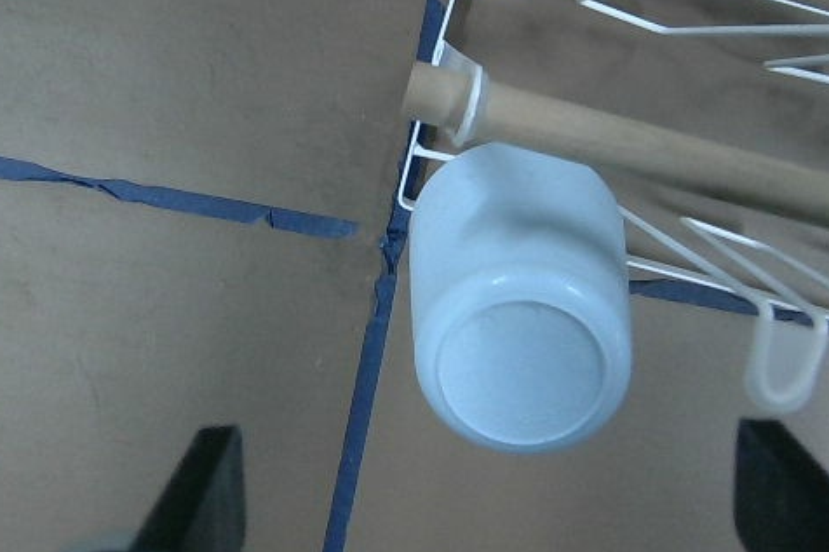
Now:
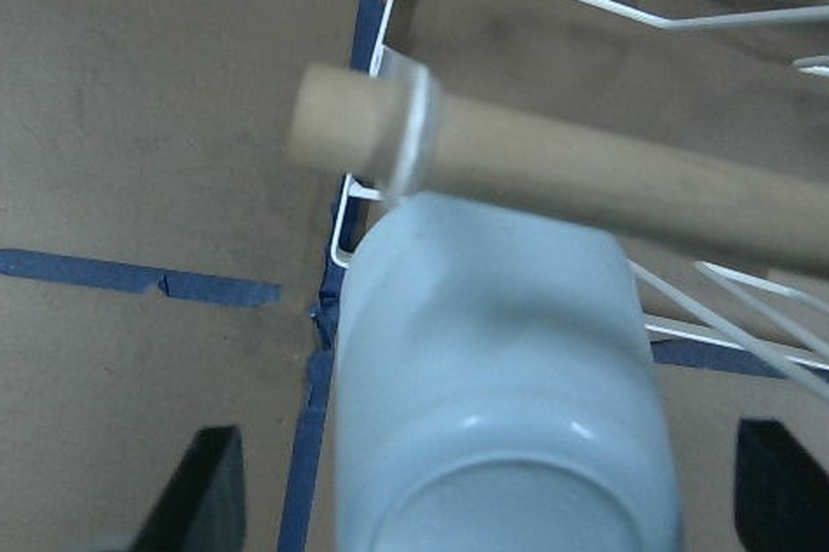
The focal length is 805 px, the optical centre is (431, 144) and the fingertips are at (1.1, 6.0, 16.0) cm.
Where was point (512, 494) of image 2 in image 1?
[524, 323]
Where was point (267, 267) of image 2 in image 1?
[347, 208]
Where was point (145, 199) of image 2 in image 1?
[258, 152]
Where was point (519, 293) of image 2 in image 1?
[534, 210]
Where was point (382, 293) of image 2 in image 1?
[443, 212]
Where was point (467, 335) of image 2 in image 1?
[500, 232]
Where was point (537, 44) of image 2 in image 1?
[562, 43]
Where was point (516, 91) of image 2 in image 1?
[544, 79]
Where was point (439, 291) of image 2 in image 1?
[482, 209]
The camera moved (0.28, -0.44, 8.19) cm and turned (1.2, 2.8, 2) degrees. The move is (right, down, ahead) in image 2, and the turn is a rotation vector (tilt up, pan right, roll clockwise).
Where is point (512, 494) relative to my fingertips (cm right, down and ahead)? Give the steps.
Match in image 1: (524, 323)
Lens distortion: small
Without the rotation = (524, 323) rotated by (-1.2, -2.8, -2) degrees = (491, 337)
Parallax in y = 337 - 494 = -157 px
Pixels from centre = 337 - 144 = 193 px
Depth = (focal length * move down - pixels from centre * move ahead) / parallax = (805 * (-0.44) - 193 * 8.19) / (-157) = (-354.2 - 1580.67) / (-157) = -1934.87 / (-157) = 12.3 cm
Right of the camera = (x - centre x) * depth / focal length = (512 - 431) * 12.3 / 805 = 1.2 cm
Down from the camera = (y - centre y) * depth / focal length = (494 - 144) * 12.3 / 805 = 5.3 cm
Offset = (right, down, depth) - fingertips = (1.2, 5.3, 12.3) - (1.1, 6.0, 16.0) = (0.1, -0.7, -3.7) cm
Is that point where the fingertips would close? maybe
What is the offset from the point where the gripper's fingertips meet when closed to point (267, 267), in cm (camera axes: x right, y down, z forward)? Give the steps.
Match in image 1: (347, 208)
Lens distortion: small
Without the rotation = (347, 208) rotated by (-1.2, -2.8, -2) degrees = (309, 229)
Parallax in x = 309 - 267 = 42 px
Pixels from centre = 309 - 431 = -122 px
Depth = (focal length * move right - pixels from centre * move ahead) / parallax = (805 * 0.28 - (-122) * 8.19) / 42 = (225.4 - (-999.18)) / 42 = 1224.58 / 42 = 29.2 cm
Right of the camera = (x - centre x) * depth / focal length = (267 - 431) * 29.2 / 805 = -5.9 cm
Down from the camera = (y - centre y) * depth / focal length = (267 - 144) * 29.2 / 805 = 4.5 cm
Offset = (right, down, depth) - fingertips = (-5.9, 4.5, 29.2) - (1.1, 6.0, 16.0) = (-7.0, -1.5, 13.2) cm
Is that point where the fingertips would close? no
